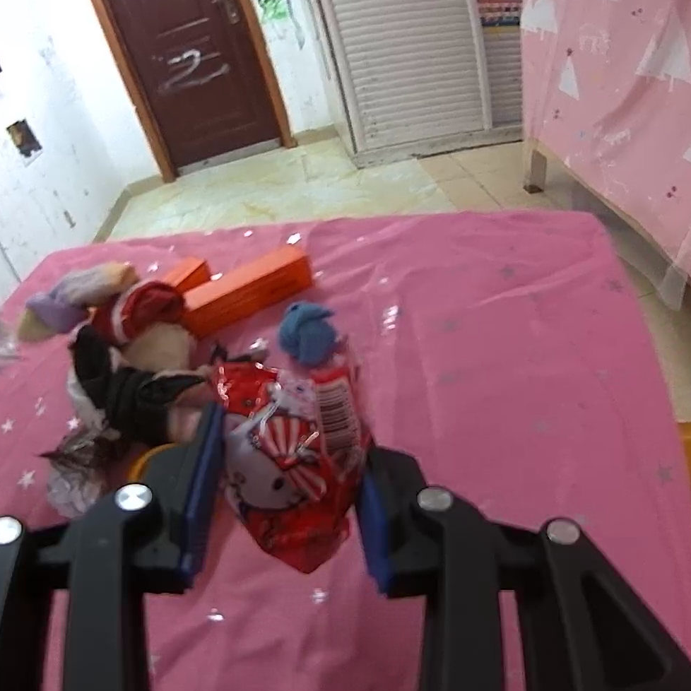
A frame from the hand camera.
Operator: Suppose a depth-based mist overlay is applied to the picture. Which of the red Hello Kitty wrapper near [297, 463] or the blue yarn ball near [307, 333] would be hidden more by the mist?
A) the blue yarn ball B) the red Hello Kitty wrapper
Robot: A) the blue yarn ball
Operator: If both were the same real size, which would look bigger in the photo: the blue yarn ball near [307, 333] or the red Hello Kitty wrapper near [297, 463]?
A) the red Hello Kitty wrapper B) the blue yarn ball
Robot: A) the red Hello Kitty wrapper
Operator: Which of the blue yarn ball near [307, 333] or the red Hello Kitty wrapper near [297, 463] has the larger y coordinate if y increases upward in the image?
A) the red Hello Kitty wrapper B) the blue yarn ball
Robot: B) the blue yarn ball
